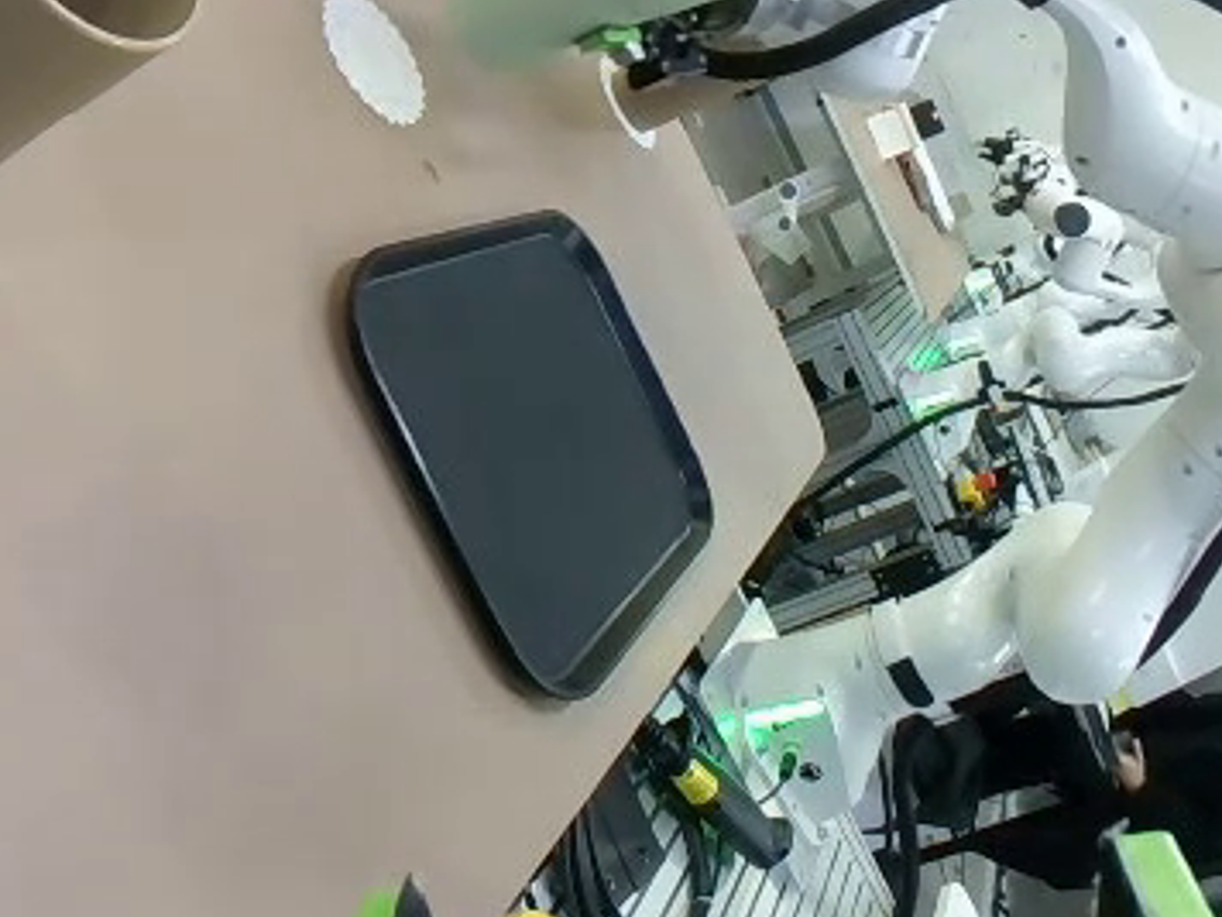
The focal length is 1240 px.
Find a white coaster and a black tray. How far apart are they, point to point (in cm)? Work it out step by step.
White coaster: pixel (372, 53), depth ≈ 72.7 cm
Black tray: pixel (516, 389), depth ≈ 73.6 cm
Offset in the image plane ≈ 22.9 cm
Depth offset = 73.6 − 72.7 = 0.9 cm
Total distance = √(offset in the image plane² + depth offset²) = √(22.9² + 0.9²) = 22.9 cm
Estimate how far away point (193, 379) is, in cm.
48.7
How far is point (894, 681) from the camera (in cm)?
116.2
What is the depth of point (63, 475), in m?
0.403
